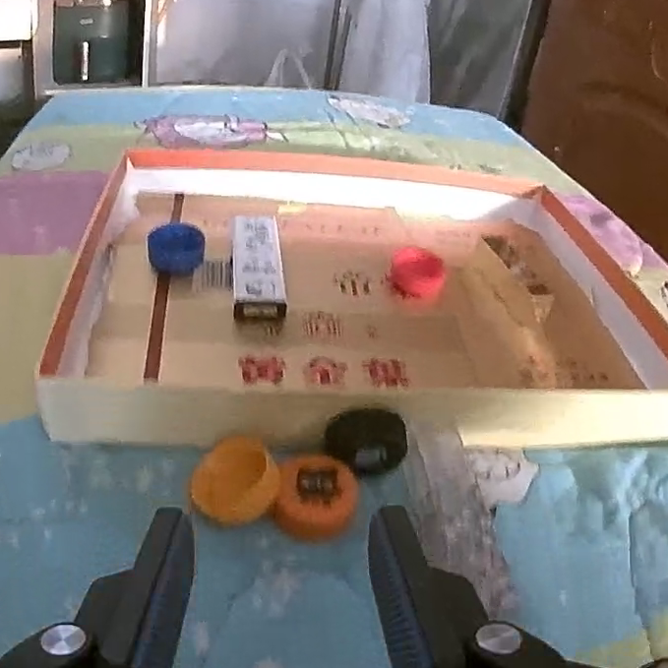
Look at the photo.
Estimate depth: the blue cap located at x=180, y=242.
About 30.3cm
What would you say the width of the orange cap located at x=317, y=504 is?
About 2.7cm
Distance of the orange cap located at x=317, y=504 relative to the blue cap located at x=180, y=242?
About 16.5cm
